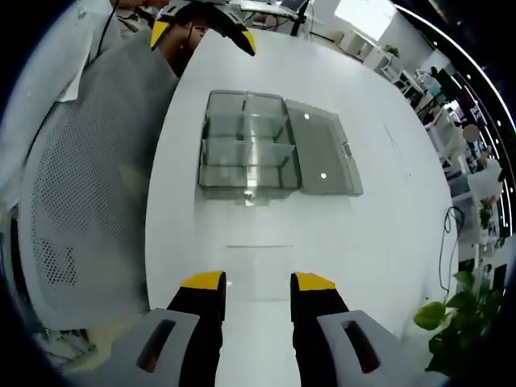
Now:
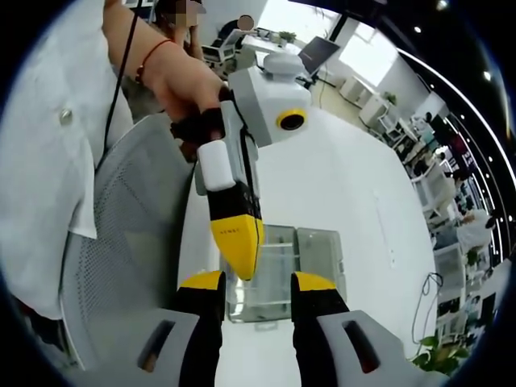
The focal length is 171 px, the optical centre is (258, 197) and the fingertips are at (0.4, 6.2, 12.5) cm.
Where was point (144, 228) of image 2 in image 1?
[124, 118]
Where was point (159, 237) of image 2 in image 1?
[138, 131]
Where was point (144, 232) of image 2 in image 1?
[124, 121]
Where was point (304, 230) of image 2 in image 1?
[295, 104]
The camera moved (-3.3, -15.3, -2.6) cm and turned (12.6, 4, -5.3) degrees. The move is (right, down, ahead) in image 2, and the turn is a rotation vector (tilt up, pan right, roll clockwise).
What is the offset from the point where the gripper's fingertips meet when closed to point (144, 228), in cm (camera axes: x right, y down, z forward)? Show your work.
In image 1: (124, 118)
Lens distortion: too large to triangulate
Depth by eye ~ 21.5 cm
Right of the camera ~ -17.4 cm
Down from the camera ~ 4.7 cm
From the fingertips = (right, down, depth) - fingertips = (-17.4, 4.7, 21.5) - (0.4, 6.2, 12.5) = (-17.8, -1.5, 9.0) cm
Would closing now pinch that exact spot? no
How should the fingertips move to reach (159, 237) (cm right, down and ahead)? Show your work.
In image 1: (138, 131)
Lens distortion: too large to triangulate
Depth by eye ~ 24.5 cm
Right of the camera ~ -16.6 cm
Down from the camera ~ 6.7 cm
From the fingertips = (right, down, depth) - fingertips = (-16.6, 6.7, 24.5) - (0.4, 6.2, 12.5) = (-17.0, 0.5, 12.0) cm
Would closing now pinch that exact spot? no
